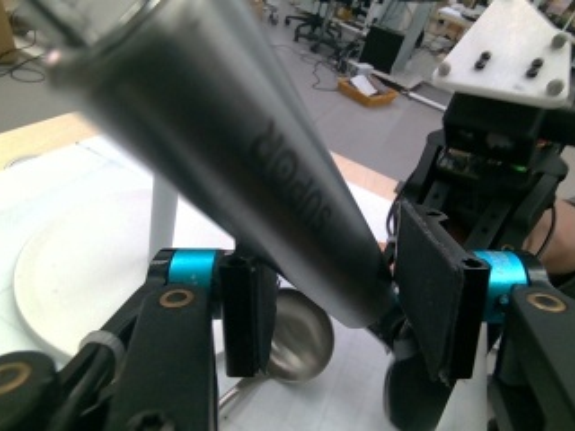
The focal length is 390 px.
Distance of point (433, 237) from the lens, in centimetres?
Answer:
9 cm
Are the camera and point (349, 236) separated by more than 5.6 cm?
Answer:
yes
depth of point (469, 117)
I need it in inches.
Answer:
7 in
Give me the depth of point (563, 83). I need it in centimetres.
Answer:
15 cm
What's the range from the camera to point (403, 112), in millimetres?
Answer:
2680 mm
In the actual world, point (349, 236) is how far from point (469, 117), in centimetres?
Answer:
12 cm
